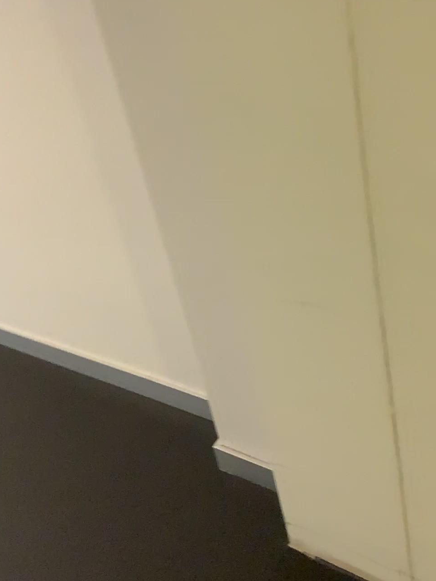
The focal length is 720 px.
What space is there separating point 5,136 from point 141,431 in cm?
86

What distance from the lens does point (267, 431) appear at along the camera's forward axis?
1420 mm

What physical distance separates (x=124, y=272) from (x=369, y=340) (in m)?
0.87

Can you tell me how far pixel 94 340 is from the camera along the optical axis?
2124mm

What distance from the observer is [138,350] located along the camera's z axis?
2010 millimetres

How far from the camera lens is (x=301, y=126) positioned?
954 mm

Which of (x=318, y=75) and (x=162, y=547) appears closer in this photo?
(x=318, y=75)

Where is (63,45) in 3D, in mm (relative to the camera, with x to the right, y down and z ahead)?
(-321, -511, 1488)

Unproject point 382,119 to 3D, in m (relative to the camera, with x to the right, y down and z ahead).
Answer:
(0.20, -0.21, 0.87)

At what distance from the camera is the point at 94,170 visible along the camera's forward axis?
1672 mm

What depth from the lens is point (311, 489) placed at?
4.73ft

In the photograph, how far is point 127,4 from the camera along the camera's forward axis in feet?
3.82

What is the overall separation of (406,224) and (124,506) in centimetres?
116

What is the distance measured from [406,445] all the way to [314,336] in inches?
9.3

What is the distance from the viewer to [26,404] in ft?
7.22

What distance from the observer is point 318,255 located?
3.51ft

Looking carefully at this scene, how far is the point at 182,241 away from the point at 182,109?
1.21ft

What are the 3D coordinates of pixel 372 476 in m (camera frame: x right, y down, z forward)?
(0.27, 0.33, 1.30)

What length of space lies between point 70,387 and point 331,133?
1.51m
